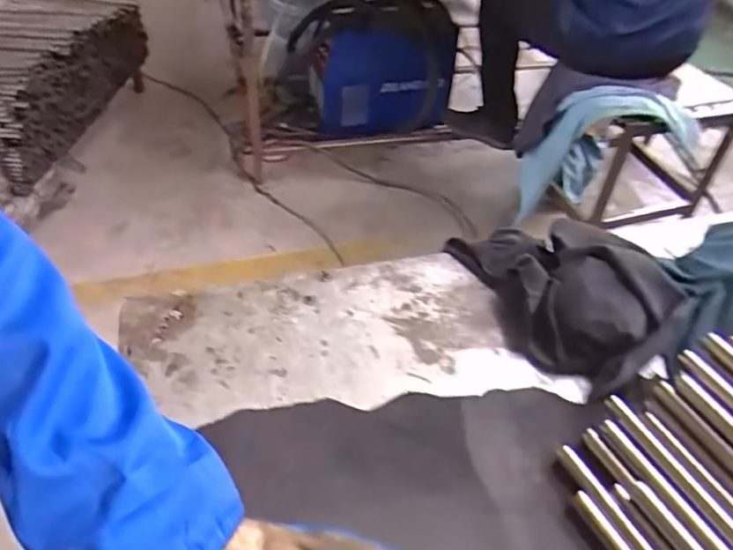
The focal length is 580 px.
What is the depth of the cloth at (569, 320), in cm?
54.0
